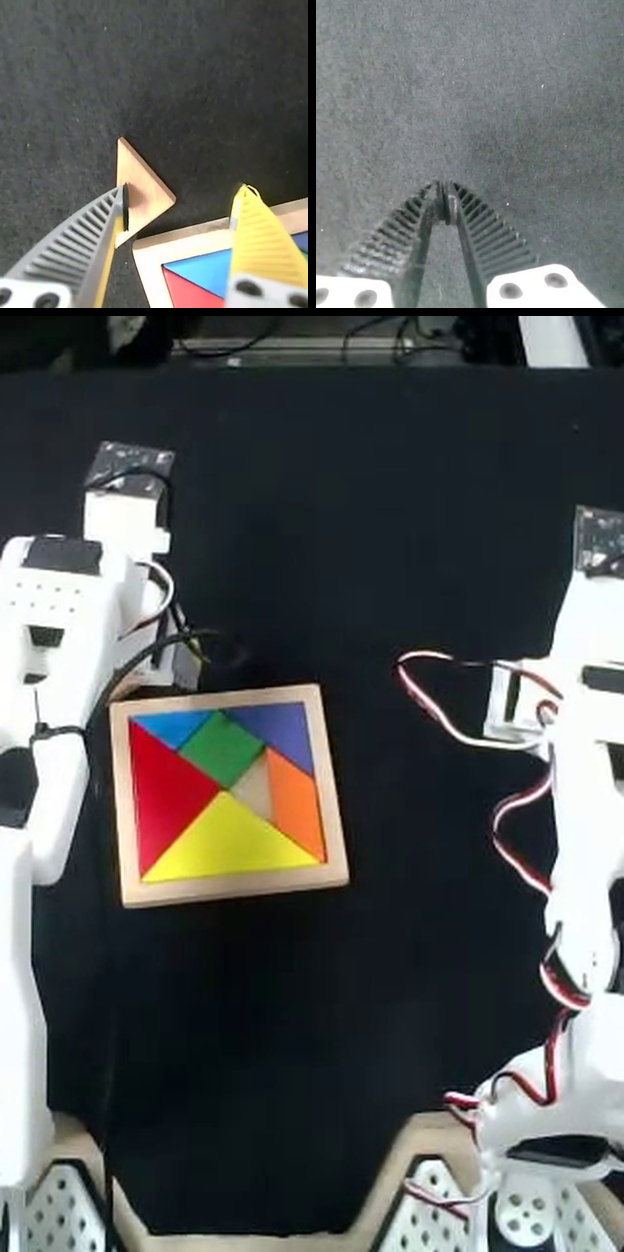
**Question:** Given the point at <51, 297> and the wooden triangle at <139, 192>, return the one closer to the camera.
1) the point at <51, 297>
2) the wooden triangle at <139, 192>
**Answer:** 1)

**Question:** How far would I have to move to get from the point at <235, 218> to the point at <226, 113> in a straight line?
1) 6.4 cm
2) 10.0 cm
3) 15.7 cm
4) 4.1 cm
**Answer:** 4)

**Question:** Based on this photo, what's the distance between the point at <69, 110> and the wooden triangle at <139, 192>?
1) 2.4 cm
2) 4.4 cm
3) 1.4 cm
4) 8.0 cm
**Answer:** 2)

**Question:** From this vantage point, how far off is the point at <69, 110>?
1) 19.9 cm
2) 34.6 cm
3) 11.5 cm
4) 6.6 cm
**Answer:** 3)

